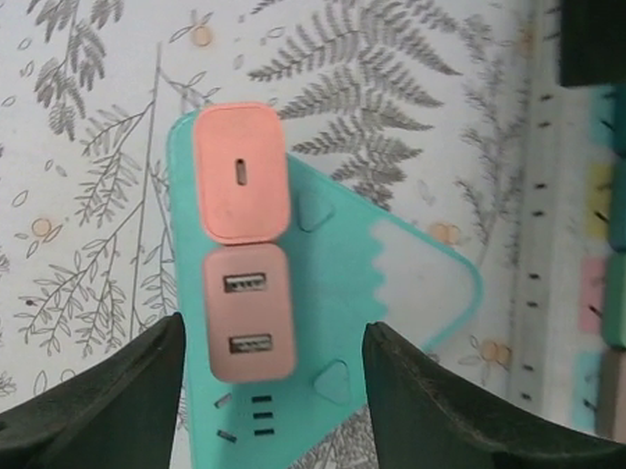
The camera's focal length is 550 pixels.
hey which is further back, pixel (462, 458) or pixel (462, 120)
Reply in plain English. Answer: Pixel (462, 120), by depth.
depth of pixel (187, 262)
(in metres) Reply in plain English. Answer: Estimated at 0.205 m.
Distance of the white power strip located at (561, 209) from the lens? (in metres) Reply in plain English. Answer: The white power strip located at (561, 209) sits about 0.246 m away.
Does pixel (145, 61) appear closer to the camera than pixel (205, 462) in this picture? True or false? Answer: false
What depth would a depth sensor at the camera report for the teal triangular socket located at (402, 287)? (in metres) Reply in plain English. Answer: Somewhere near 0.207 m.
